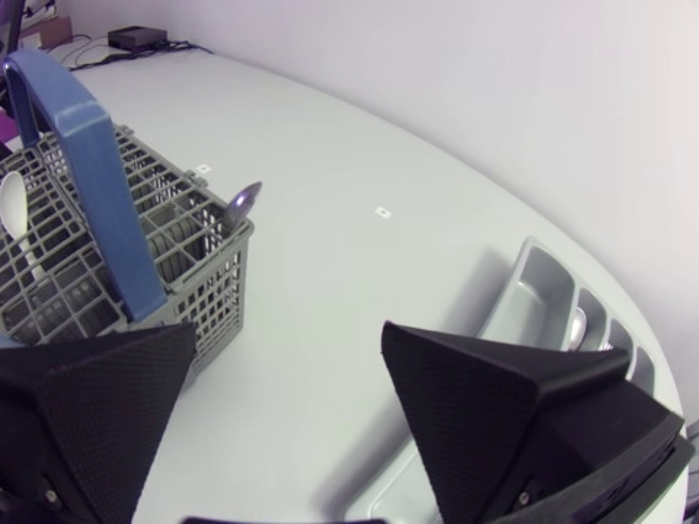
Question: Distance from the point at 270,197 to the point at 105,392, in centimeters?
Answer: 34.8

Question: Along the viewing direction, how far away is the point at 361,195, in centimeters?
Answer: 42.1

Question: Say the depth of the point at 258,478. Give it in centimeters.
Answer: 18.7

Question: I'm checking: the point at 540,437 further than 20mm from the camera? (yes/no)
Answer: yes

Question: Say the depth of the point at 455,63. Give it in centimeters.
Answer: 48.2

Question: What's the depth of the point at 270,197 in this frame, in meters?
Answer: 0.375

